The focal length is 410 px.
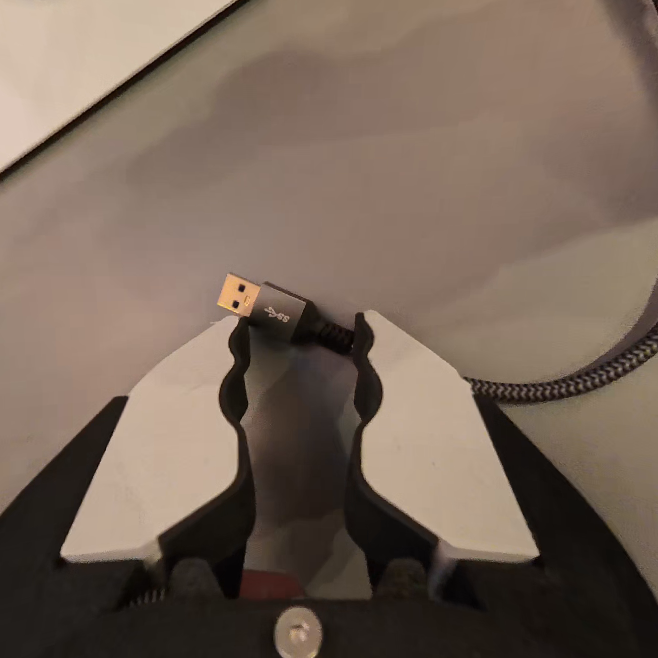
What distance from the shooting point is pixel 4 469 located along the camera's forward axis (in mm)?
148

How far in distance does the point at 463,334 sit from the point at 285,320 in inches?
2.43

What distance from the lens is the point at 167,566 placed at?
0.195ft

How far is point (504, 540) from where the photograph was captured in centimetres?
6.3

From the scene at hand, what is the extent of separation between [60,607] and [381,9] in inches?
7.64

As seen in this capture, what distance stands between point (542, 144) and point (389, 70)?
0.060 m

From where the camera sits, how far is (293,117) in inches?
6.08

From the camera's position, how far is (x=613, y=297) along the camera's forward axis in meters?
0.143

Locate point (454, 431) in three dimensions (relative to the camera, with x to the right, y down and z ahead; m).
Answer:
(0.025, 0.021, 0.083)

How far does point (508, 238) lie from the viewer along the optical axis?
14.7cm

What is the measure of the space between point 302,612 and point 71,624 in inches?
1.20

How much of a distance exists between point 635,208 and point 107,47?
198 mm

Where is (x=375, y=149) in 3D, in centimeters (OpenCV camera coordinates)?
(1.6, -6.4, 15.2)

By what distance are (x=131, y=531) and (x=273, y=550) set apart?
94 millimetres

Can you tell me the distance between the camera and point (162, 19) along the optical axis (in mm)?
156

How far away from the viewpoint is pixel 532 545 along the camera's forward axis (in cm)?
6.3

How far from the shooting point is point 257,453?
14.4 centimetres

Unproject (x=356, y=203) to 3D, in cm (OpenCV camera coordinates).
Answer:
(0.9, -4.5, 15.0)
